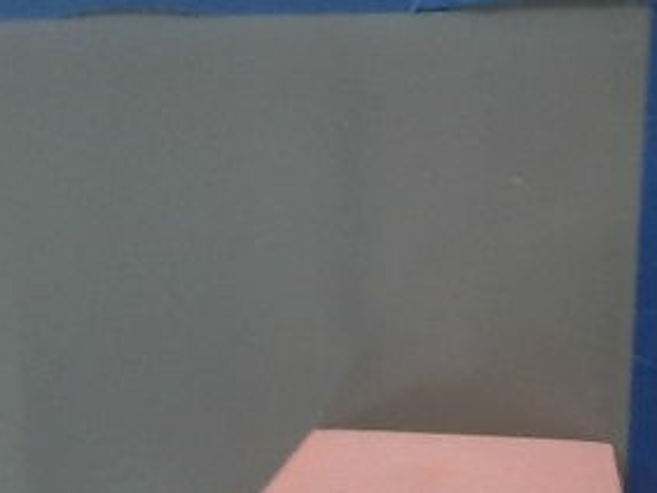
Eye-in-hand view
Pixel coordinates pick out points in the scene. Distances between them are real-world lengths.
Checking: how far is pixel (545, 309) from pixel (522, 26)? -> About 5.5 centimetres, straight-line.
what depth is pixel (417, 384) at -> The depth is 22.1 centimetres.
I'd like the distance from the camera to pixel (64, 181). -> About 23.3 centimetres.
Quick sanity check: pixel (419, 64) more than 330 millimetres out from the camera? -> No
